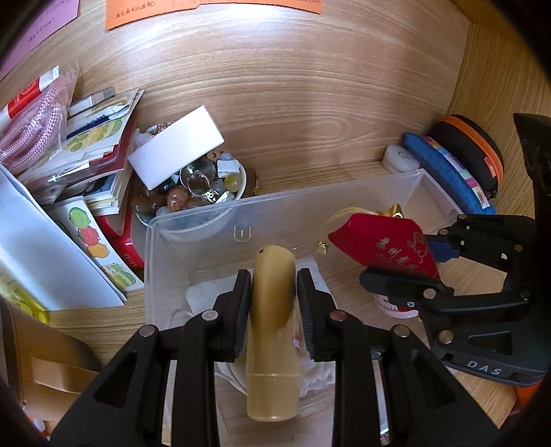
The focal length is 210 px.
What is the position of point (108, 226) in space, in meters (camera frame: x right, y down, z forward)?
(-0.117, 0.003, 0.115)

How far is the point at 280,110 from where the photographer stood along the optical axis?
0.213 metres

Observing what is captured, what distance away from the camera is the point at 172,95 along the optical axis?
15.9cm

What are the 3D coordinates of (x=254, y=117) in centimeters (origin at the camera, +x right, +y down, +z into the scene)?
(-2.3, -11.4, 20.9)

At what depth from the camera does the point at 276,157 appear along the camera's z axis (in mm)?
258

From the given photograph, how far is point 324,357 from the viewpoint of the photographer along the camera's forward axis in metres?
0.065

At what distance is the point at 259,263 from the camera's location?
11.8 centimetres

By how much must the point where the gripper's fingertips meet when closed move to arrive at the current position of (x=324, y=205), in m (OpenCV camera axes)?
(0.039, -0.048, 0.034)

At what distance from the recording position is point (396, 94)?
0.232 m

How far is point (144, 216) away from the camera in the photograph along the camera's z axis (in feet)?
0.487

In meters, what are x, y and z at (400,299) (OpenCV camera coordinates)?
(0.069, 0.042, 0.096)

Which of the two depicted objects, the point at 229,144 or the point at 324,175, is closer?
the point at 229,144

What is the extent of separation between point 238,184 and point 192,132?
0.063 m

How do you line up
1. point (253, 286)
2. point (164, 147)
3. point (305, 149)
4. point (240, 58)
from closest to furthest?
point (253, 286), point (164, 147), point (240, 58), point (305, 149)

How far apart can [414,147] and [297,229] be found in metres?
0.263

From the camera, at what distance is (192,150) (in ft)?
0.459

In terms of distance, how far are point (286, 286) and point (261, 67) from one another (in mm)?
199

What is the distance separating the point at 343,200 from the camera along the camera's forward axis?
0.167 m

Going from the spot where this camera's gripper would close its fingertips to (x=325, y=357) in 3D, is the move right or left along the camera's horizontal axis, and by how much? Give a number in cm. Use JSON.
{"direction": "right", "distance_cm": 1.9}

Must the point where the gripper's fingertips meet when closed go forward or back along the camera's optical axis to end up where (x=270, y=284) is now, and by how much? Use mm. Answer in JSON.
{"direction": "back", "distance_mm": 25}

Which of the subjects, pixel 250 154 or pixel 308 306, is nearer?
pixel 308 306

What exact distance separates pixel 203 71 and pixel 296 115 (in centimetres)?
11.7

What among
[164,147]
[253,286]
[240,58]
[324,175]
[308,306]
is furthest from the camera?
[324,175]

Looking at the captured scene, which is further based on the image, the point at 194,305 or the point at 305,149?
the point at 305,149

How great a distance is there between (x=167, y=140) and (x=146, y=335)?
0.125m

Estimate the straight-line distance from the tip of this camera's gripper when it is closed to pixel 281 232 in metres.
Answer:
0.058

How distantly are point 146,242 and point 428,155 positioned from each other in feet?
1.215
